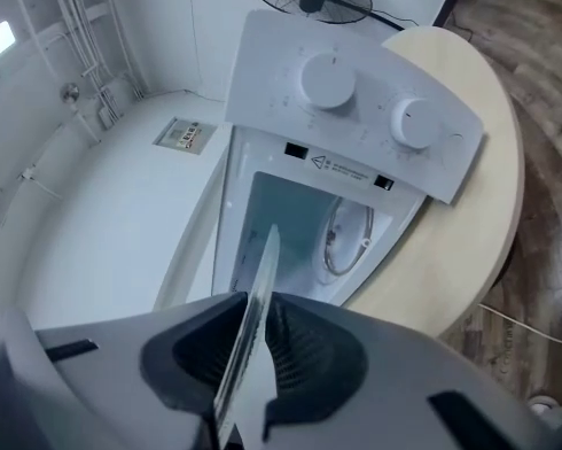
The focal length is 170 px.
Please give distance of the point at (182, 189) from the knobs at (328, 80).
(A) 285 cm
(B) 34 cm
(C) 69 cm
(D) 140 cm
(D)
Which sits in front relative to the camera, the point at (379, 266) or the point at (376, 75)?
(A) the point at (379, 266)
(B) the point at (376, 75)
(B)
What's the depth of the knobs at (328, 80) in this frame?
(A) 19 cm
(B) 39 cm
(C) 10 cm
(C)
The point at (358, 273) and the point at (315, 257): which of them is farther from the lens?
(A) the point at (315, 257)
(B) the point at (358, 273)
(A)
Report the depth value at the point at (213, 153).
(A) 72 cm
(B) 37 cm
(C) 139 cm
(C)
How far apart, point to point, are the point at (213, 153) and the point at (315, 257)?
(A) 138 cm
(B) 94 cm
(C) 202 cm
(A)
